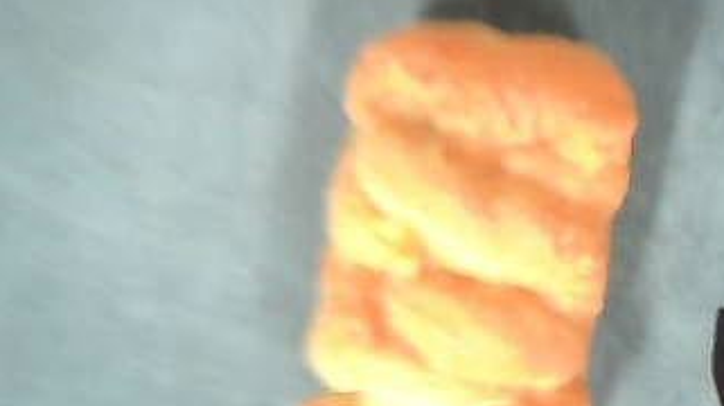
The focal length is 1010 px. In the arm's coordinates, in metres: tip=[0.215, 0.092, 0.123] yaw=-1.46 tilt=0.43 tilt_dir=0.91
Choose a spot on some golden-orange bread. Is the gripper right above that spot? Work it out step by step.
Golden-orange bread: pixel (468, 296)
Spot straight below the gripper: (449, 237)
Offset right in the image ≈ 0.003 m
Offset up in the image ≈ -0.010 m
Image right, in the arm's axes = (cos(yaw), sin(yaw)) = (cos(-1.46), sin(-1.46)) = (0.111, -0.994)
Image up, in the arm's axes = (-sin(yaw), cos(yaw)) = (0.994, 0.111)
Move = offset right × image right + offset up × image up = 0.003 × (0.111, -0.994) + (-0.010) × (0.994, 0.111) = (-0.010, -0.004) m
Goal = tip + move = (0.215, 0.092) + (-0.010, -0.004) = (0.205, 0.088) m
Distance to move = √((-0.010)² + (-0.004)²) = 0.011 m
Lined up (within 0.02 m)? 0.011 < 0.02, so yes
